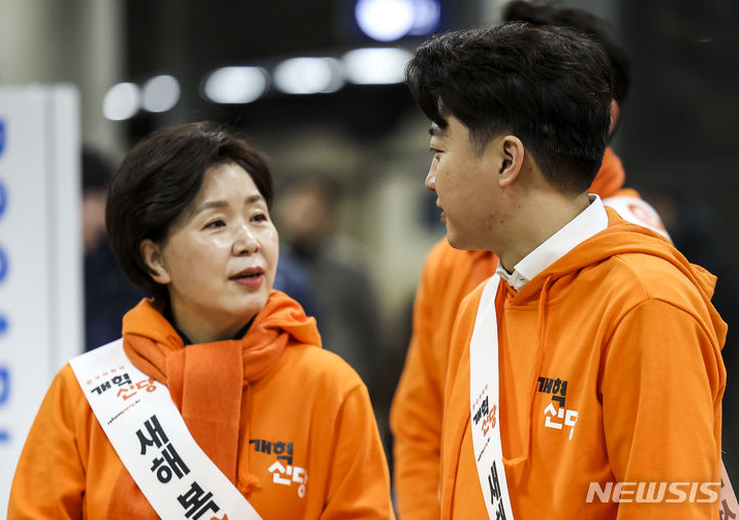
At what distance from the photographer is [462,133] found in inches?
159

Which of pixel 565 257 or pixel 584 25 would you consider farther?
pixel 584 25

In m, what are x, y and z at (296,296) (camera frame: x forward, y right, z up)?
(8.27, -0.31, -0.15)

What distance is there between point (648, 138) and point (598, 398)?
24.0 feet

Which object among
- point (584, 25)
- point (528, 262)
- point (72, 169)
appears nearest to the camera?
point (528, 262)

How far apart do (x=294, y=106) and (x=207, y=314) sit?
76.0 feet

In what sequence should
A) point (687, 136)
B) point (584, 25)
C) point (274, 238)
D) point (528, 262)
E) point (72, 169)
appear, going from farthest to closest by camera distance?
1. point (687, 136)
2. point (72, 169)
3. point (584, 25)
4. point (274, 238)
5. point (528, 262)

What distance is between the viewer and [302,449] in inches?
170

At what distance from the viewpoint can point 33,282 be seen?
6429 mm

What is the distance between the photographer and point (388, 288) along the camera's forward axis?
2434cm

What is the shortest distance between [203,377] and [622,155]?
6653 millimetres

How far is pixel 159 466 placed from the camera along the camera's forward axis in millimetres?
4297

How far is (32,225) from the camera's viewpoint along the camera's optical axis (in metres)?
6.45

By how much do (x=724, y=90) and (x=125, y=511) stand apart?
6466 millimetres

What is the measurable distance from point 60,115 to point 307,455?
2.55m

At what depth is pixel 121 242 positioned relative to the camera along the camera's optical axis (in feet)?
15.5

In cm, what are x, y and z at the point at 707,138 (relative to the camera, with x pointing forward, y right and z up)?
(1028, 179, 64)

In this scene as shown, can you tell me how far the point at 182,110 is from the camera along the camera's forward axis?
1987cm

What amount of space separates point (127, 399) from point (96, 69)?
1031cm

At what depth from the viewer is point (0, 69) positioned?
44.9 ft

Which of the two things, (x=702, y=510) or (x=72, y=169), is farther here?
(x=72, y=169)

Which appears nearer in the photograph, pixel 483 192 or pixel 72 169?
pixel 483 192

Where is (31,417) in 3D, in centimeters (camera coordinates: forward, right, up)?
(630, -109, -51)
